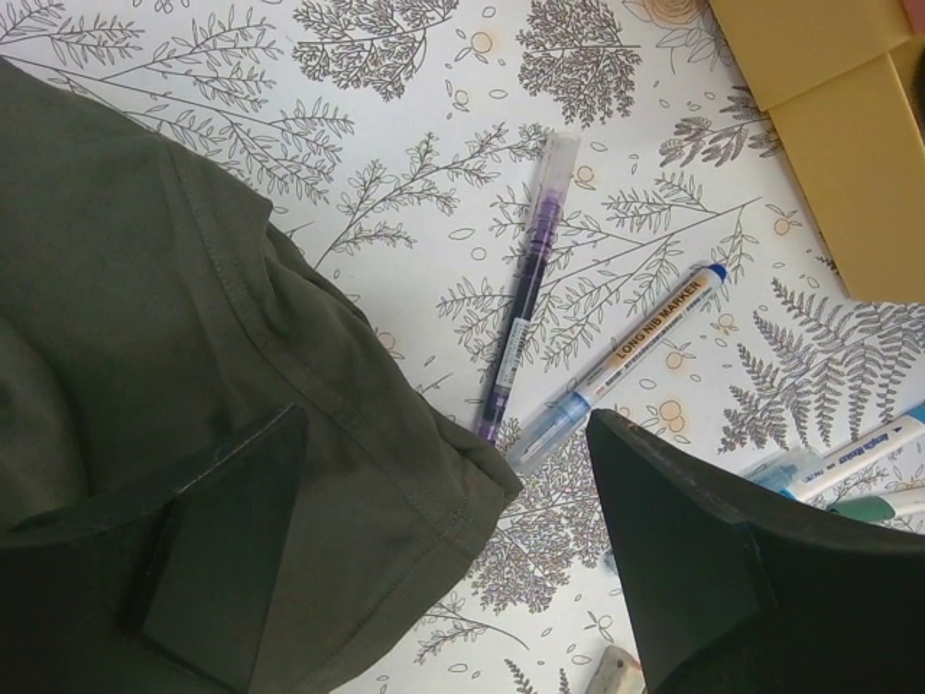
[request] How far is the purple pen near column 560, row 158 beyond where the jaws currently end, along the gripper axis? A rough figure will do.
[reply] About 14 cm
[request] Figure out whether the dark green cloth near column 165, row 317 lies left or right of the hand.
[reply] Left
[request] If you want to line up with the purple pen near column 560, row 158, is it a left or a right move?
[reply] Right
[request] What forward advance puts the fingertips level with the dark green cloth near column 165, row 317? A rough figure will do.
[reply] About 5 cm
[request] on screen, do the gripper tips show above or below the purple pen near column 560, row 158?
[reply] Below
